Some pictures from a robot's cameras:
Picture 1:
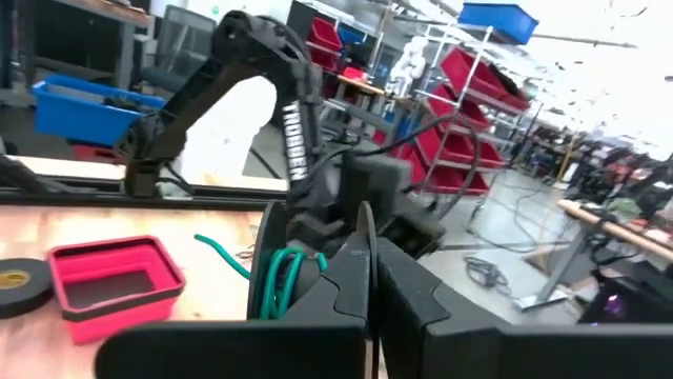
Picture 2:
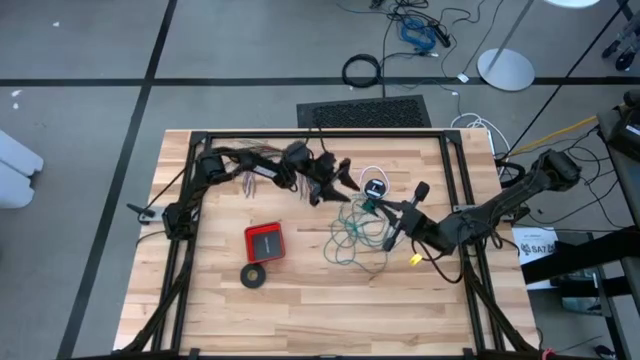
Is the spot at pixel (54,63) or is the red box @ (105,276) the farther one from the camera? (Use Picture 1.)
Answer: The spot at pixel (54,63).
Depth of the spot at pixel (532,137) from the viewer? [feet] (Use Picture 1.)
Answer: About 16.9 feet.
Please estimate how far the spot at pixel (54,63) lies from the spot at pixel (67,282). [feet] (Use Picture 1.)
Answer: About 10.7 feet.
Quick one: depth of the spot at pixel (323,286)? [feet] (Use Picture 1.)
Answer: About 0.2 feet.
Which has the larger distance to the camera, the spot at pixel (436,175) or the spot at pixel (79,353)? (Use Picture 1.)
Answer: The spot at pixel (436,175).
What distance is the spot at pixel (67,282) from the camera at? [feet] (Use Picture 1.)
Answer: About 1.3 feet.
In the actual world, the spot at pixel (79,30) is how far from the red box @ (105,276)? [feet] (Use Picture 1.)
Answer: About 10.9 feet.
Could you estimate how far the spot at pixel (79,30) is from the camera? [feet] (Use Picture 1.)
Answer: About 9.1 feet.
